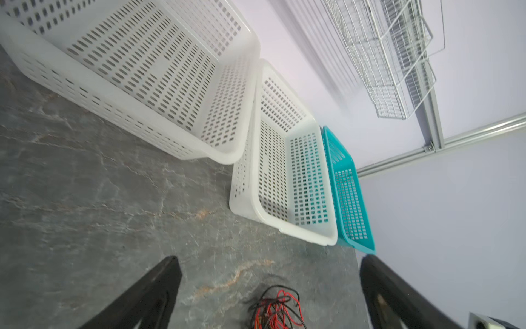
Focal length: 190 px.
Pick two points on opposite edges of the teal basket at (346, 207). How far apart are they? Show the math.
Physical size ~ 35.3 cm
Edges: (327, 127), (357, 249)
Apparent size = sqrt((357 - 327)**2 + (249 - 127)**2) = 126 px
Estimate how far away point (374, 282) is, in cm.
8.3
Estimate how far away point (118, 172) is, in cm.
23.2
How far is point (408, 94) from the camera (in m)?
0.576
